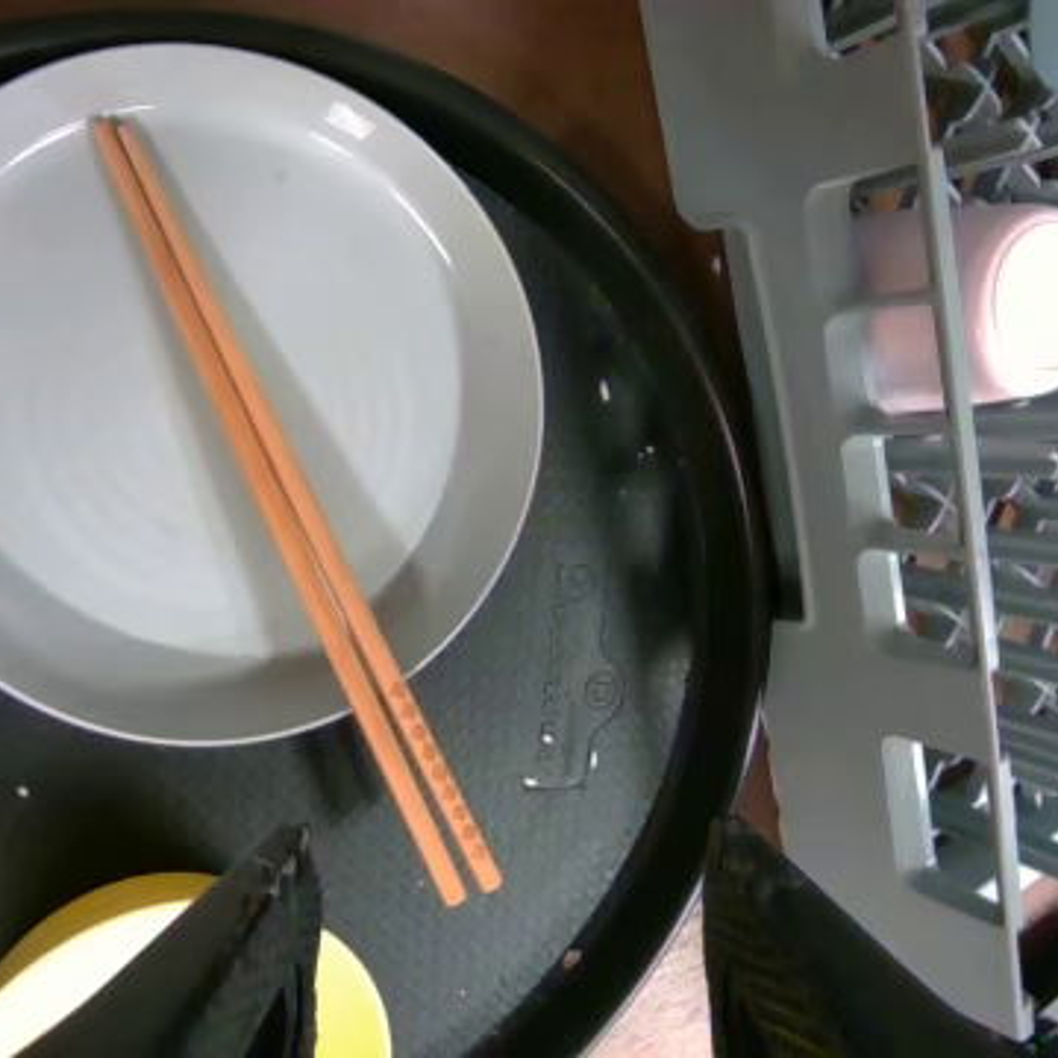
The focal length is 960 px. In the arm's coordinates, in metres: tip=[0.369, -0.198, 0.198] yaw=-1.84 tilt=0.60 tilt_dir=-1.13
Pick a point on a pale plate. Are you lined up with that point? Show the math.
Pale plate: at (36, 468)
Spot straight below the gripper: (191, 596)
Offset right in the picture: about -0.039 m
Offset up in the picture: about 0.036 m
Picture right, in the arm's axes = (cos(yaw), sin(yaw)) = (cos(-1.84), sin(-1.84)) = (-0.266, -0.964)
Picture up, in the arm's axes = (-sin(yaw), cos(yaw)) = (0.964, -0.266)
Move = offset right * picture right + offset up * picture up = -0.039 * (-0.266, -0.964) + 0.036 * (0.964, -0.266) = (0.045, 0.028) m
New position = tip + move = (0.369, -0.198) + (0.045, 0.028) = (0.414, -0.170) m
Distance to move = sqrt(0.045^2 + 0.028^2) = 0.053 m
Lined up (within 0.02 m)? 0.053 >= 0.02, so no
